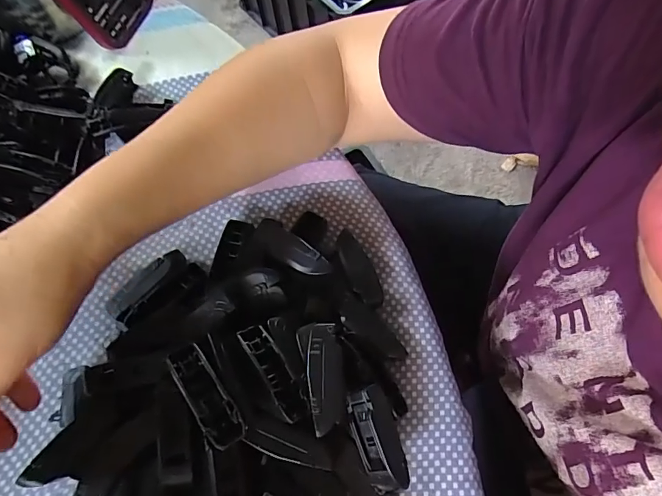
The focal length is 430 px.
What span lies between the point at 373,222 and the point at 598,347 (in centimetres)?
16.2

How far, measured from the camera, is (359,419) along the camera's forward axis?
218 mm

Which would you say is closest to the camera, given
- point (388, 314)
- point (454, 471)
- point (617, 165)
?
point (617, 165)

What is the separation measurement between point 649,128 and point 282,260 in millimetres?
199

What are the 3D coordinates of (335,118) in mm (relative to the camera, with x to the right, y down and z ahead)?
(4, -85, 291)

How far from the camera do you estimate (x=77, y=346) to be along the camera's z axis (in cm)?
28.2

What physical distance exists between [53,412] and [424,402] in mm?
222

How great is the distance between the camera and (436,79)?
24.6 cm

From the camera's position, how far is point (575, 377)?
246 mm

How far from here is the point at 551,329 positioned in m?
0.273

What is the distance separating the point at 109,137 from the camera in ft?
1.095

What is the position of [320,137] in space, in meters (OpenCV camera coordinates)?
(-0.006, -0.073, 0.295)

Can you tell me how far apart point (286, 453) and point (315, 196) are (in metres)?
0.174

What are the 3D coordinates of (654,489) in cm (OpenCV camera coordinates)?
(14.8, 11.0, 18.2)

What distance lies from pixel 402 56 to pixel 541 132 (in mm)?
90

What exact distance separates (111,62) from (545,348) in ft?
1.329

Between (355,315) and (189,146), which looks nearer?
(189,146)

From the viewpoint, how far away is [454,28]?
9.42 inches

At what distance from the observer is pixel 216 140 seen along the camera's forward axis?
246mm

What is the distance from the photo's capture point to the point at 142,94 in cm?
36.7

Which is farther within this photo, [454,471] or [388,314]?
[388,314]

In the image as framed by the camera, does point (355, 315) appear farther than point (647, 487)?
Yes

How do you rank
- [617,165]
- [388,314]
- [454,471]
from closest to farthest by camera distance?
1. [617,165]
2. [454,471]
3. [388,314]
